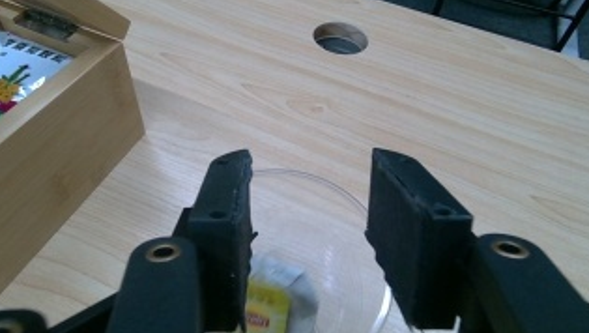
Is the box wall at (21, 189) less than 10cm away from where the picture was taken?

Nope.

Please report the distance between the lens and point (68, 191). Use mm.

220mm.

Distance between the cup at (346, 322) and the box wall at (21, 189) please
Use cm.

17.1cm.

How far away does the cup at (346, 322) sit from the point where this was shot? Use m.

0.207m.

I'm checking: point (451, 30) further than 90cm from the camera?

Nope.

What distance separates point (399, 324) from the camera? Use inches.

8.5in.

